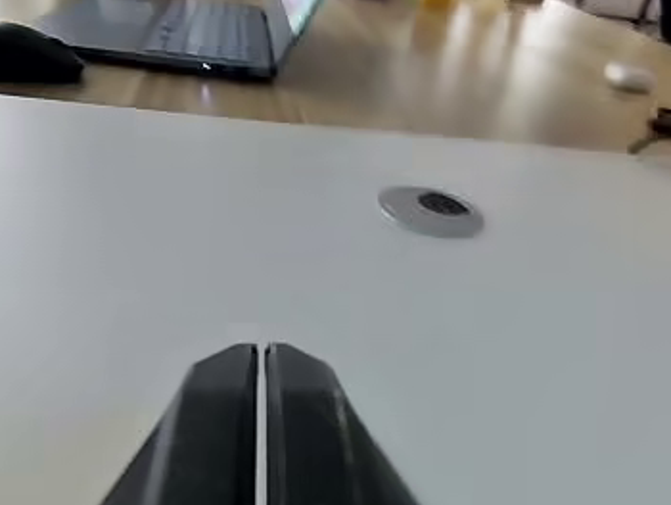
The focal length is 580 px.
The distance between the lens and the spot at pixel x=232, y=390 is 7cm.
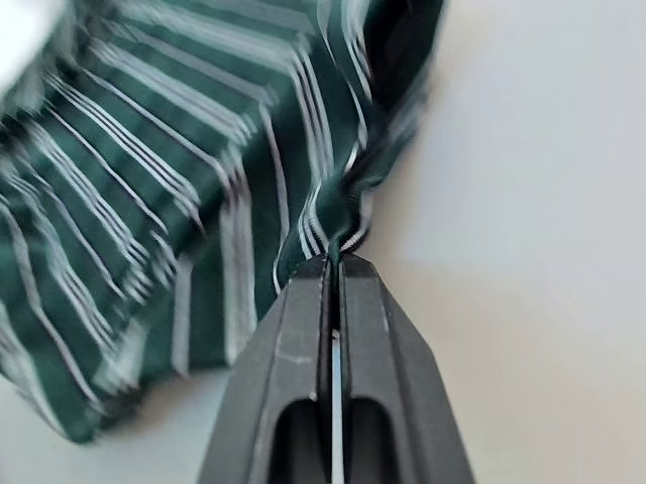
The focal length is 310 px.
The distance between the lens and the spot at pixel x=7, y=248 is 19cm.
